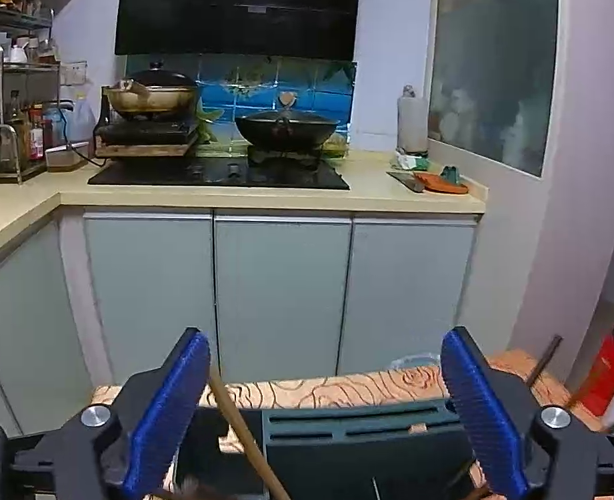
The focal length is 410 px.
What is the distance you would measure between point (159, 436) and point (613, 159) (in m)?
1.119

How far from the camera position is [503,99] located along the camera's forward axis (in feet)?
3.298

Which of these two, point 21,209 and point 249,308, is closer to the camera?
point 21,209

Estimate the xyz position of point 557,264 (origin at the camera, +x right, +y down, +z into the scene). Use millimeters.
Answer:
(631, 41, 900)

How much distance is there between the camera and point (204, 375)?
115mm

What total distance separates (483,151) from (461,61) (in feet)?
1.184

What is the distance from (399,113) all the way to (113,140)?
1038 mm

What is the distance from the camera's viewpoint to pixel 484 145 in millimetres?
1130

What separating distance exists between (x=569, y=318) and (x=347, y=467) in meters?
1.009

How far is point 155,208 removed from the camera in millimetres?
1007

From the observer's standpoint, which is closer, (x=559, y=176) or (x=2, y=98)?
(x=559, y=176)

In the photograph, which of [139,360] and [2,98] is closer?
[2,98]

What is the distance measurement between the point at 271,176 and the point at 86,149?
688mm

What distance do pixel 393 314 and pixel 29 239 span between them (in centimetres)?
102.7

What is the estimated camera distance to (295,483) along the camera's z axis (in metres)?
0.259

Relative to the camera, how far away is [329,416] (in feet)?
0.886

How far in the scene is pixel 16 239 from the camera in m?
0.753

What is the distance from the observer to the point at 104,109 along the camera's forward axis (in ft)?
4.339

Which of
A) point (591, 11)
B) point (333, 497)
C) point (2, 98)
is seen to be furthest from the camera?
point (2, 98)

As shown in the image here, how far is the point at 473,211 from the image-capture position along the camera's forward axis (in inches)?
43.61

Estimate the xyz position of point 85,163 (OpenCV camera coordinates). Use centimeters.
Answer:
(-77.3, -29.3, 126.1)

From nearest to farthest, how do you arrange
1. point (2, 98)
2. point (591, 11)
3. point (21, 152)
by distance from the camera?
point (591, 11), point (2, 98), point (21, 152)

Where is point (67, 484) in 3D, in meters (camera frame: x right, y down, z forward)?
(-0.044, 0.043, 0.056)
